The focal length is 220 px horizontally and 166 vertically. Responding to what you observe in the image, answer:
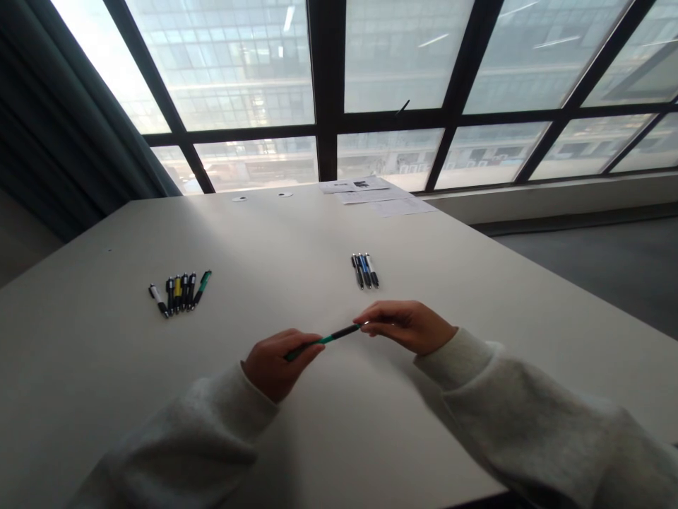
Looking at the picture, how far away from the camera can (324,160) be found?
1379 mm

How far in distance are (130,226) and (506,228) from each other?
7.889 feet

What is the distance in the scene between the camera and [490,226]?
1900 millimetres

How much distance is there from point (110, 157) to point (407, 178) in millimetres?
1835

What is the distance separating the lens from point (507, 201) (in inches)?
68.69

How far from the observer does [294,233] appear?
2.195 feet

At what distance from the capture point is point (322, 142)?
1.297 m

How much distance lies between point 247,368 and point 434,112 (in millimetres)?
1950

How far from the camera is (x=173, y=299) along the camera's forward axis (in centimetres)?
42.4

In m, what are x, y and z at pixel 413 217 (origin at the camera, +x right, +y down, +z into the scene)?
(0.239, -0.163, 0.749)

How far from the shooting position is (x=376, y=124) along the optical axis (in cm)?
138.5

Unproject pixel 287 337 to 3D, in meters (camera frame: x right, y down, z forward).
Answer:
(-0.069, 0.145, 0.287)

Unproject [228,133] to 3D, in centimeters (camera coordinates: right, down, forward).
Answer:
(-60.7, -87.7, 115.5)

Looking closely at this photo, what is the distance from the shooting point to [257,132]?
1.196 meters

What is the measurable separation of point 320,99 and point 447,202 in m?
1.169

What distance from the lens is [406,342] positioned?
276 mm

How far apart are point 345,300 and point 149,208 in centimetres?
100.9
